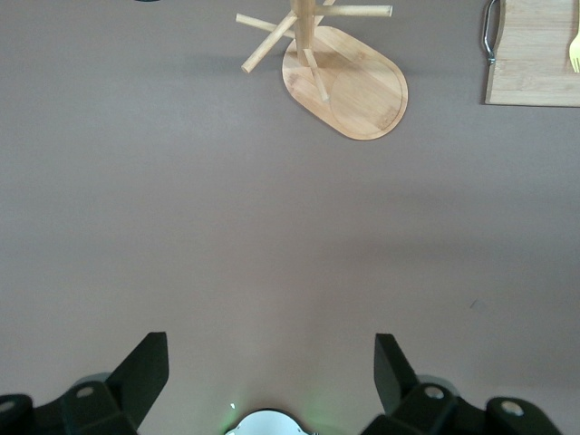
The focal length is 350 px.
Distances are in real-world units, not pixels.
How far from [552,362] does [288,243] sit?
0.56 metres

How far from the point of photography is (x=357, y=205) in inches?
24.65

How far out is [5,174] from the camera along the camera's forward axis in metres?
0.64

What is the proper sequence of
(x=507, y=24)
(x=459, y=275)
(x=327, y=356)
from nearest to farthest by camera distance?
(x=507, y=24)
(x=459, y=275)
(x=327, y=356)

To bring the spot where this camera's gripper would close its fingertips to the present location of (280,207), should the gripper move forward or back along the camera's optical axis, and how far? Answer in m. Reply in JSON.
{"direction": "forward", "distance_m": 0.468}

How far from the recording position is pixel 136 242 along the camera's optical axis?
0.66 meters

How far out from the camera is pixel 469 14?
1.822 ft

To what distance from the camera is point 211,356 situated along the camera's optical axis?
2.300ft

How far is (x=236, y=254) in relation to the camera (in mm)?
653

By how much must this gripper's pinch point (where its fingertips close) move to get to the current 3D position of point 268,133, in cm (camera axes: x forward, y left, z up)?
(44.2, 3.1, 21.4)

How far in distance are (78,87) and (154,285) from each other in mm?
378

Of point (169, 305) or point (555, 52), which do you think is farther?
point (169, 305)

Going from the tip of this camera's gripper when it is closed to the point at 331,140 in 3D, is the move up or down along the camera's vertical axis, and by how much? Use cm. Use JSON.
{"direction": "up", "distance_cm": 20.2}

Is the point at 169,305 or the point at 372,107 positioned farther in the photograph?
the point at 169,305

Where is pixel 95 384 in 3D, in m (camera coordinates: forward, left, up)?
(0.109, 0.062, -0.051)

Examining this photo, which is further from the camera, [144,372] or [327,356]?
[327,356]

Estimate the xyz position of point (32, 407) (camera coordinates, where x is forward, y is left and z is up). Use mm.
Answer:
(107, 80, -57)

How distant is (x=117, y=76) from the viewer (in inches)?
23.48

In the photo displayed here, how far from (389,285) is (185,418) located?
509 millimetres

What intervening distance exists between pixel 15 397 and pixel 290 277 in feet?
1.84

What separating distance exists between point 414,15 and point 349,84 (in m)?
0.15

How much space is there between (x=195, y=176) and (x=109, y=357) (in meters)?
0.42

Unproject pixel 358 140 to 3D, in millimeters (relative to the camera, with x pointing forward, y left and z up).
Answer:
(602, -112, 140)

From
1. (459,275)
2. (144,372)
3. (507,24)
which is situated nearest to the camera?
(144,372)

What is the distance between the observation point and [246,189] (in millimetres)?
628

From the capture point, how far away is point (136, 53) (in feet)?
1.93

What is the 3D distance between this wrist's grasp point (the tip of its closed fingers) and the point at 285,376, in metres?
0.59
